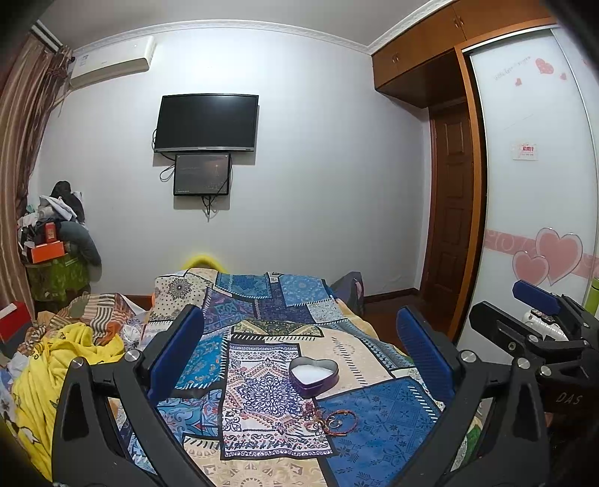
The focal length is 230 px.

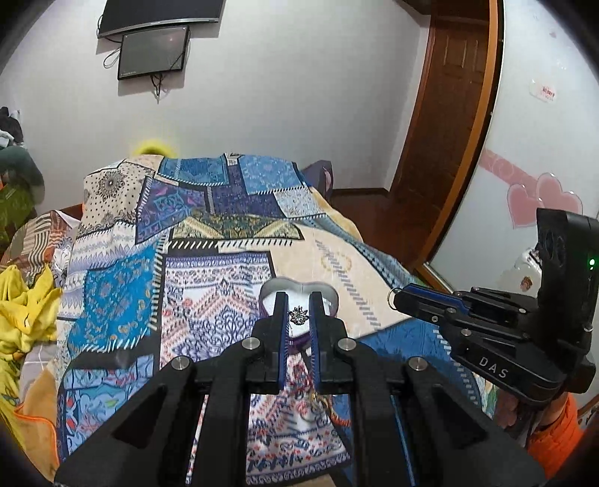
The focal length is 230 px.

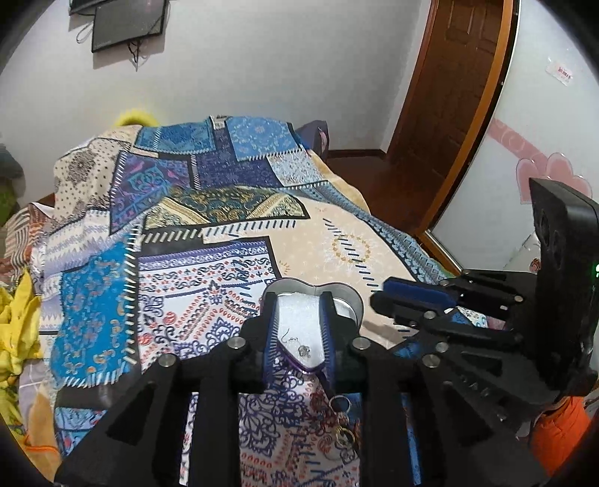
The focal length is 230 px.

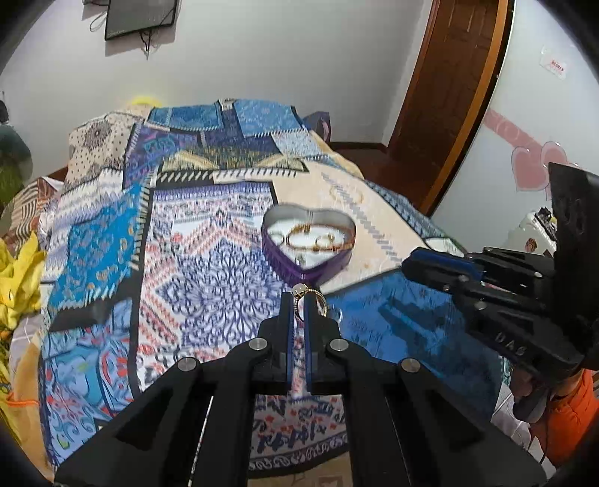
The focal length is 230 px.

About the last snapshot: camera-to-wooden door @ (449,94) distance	123 cm
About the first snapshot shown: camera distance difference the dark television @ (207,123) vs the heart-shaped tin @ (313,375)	93 cm
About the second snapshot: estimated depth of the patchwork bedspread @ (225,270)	33 cm
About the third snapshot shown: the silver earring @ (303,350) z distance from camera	19 cm
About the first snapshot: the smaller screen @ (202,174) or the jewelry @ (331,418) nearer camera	the jewelry
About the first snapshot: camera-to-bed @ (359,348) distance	51 cm
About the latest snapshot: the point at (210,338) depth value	16 cm
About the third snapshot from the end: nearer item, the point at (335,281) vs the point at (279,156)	the point at (335,281)
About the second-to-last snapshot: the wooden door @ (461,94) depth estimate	112 cm
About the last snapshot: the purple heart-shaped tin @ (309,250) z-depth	22 cm
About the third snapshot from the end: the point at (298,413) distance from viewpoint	18 cm
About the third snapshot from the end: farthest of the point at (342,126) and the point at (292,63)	the point at (342,126)
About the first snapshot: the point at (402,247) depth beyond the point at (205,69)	81 cm
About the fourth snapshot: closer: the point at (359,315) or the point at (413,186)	the point at (359,315)
